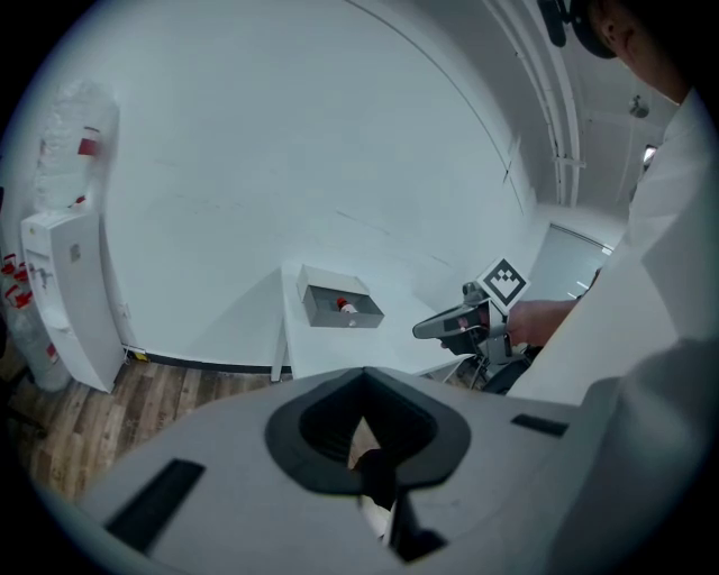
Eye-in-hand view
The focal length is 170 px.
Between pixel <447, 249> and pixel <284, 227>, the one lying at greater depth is pixel <447, 249>.
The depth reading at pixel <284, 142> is 49.8 centimeters.
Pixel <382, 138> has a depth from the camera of 62.7 centimeters.
